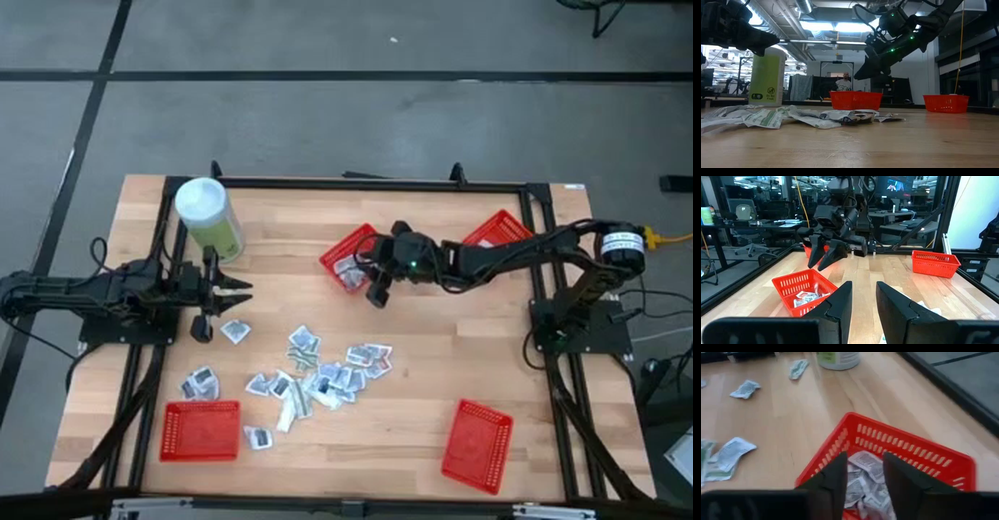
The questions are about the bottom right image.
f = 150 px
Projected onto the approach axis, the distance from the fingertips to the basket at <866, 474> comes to 3.1 inches.
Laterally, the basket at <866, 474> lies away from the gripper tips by 0.6 inches right.
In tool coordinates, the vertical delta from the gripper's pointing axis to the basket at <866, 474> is 2.5 inches down.
